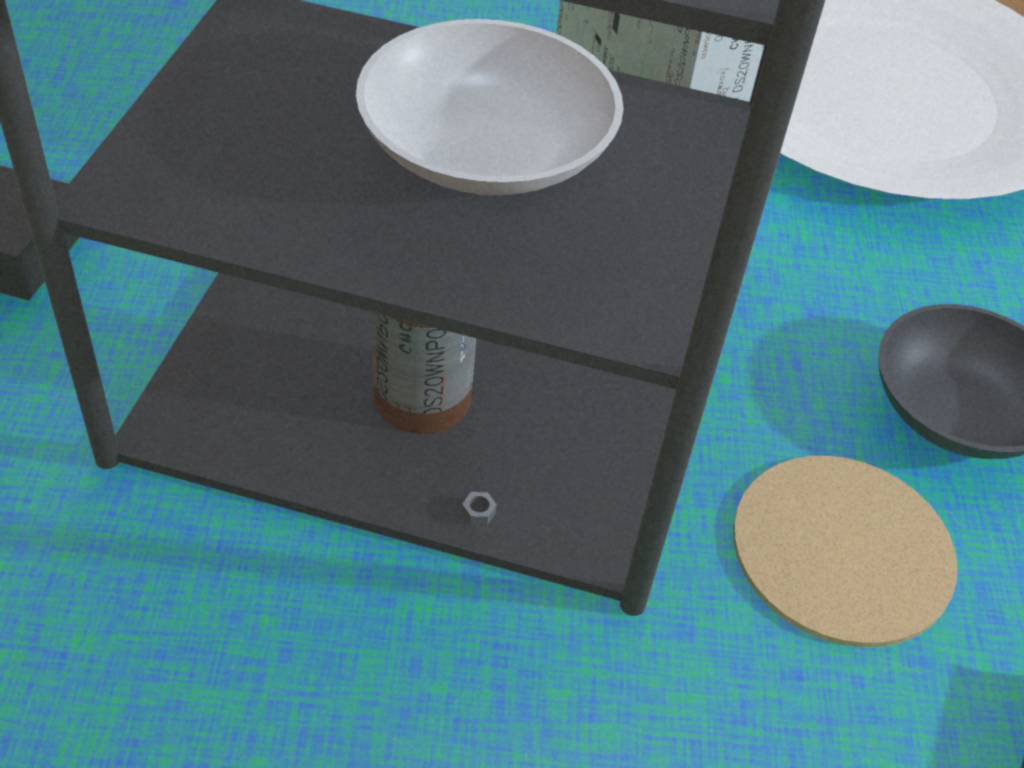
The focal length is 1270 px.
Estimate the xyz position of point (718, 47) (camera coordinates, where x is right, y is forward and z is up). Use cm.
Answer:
(9.2, 56.6, 15.0)

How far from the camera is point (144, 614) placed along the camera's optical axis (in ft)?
1.707

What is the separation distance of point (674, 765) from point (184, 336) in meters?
0.304

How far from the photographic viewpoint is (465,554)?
21.56 inches

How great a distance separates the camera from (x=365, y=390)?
599 mm

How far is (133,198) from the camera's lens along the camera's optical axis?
47.1 centimetres

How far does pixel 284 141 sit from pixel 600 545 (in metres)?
0.215

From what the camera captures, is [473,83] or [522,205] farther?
[473,83]

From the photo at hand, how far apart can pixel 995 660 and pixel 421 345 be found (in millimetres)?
277

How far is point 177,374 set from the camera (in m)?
0.597

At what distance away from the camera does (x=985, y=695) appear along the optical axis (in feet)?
1.723

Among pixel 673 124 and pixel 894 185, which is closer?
pixel 673 124

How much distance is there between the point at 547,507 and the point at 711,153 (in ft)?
0.554

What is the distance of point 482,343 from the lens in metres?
0.625

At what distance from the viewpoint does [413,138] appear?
19.63 inches

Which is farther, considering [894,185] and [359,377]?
[894,185]

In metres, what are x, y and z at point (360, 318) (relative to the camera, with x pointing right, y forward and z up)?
(-0.075, 0.630, 0.032)

